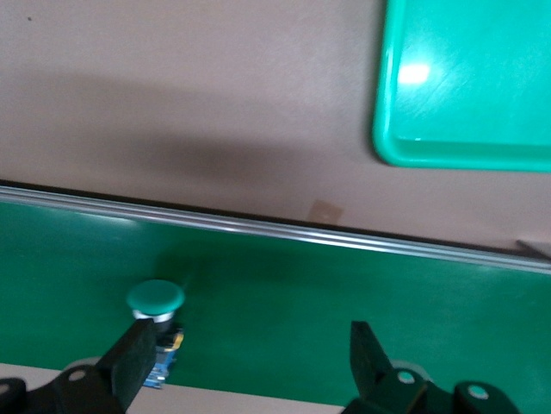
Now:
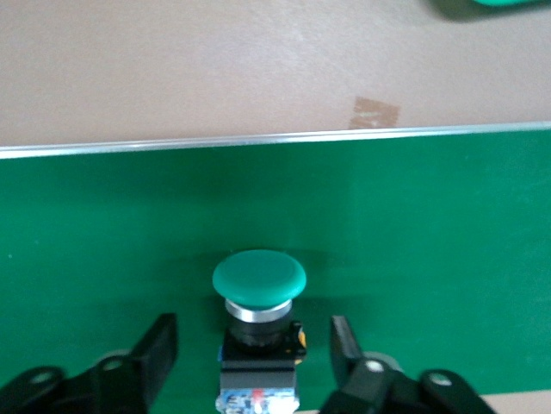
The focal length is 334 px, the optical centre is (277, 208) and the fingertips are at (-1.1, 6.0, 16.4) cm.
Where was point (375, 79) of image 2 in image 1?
[329, 190]
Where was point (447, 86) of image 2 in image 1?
[375, 202]
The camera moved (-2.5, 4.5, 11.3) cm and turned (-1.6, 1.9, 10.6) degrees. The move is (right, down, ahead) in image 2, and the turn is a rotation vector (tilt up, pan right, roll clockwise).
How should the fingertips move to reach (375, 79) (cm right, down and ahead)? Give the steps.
Match in image 1: (329, 190)
Lens distortion: small
Without the rotation = (329, 190) rotated by (1.6, -1.9, -10.6) degrees = (313, 173)
Shift in y = 173 - 79 = 94 px
Pixels from centre = 173 - 208 = -35 px
Depth = (focal length · move down - pixels from centre · move ahead) / shift = (334 · 4.5 - (-35) · 11.3) / 94 = (1503 - (-395.5)) / 94 = 1898.5 / 94 = 20.2 cm
Right of the camera = (x - centre x) · depth / focal length = (375 - 277) · 20.2 / 334 = 5.9 cm
Down from the camera = (y - centre y) · depth / focal length = (79 - 208) · 20.2 / 334 = -7.8 cm
Offset = (right, down, depth) - fingertips = (5.9, -7.8, 20.2) - (-1.1, 6.0, 16.4) = (7.0, -13.8, 3.8) cm
Between the fingers? no
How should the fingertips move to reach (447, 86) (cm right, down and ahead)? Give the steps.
Match in image 1: (375, 202)
Lens distortion: small
Without the rotation = (375, 202) rotated by (1.6, -1.9, -10.6) degrees = (360, 176)
Shift in y = 176 - 86 = 90 px
Pixels from centre = 176 - 208 = -32 px
Depth = (focal length · move down - pixels from centre · move ahead) / shift = (334 · 4.5 - (-32) · 11.3) / 90 = (1503 - (-361.6)) / 90 = 1864.6 / 90 = 20.7 cm
Right of the camera = (x - centre x) · depth / focal length = (447 - 277) · 20.7 / 334 = 10.5 cm
Down from the camera = (y - centre y) · depth / focal length = (86 - 208) · 20.7 / 334 = -7.6 cm
Offset = (right, down, depth) - fingertips = (10.5, -7.6, 20.7) - (-1.1, 6.0, 16.4) = (11.6, -13.6, 4.3) cm
Between the fingers? no
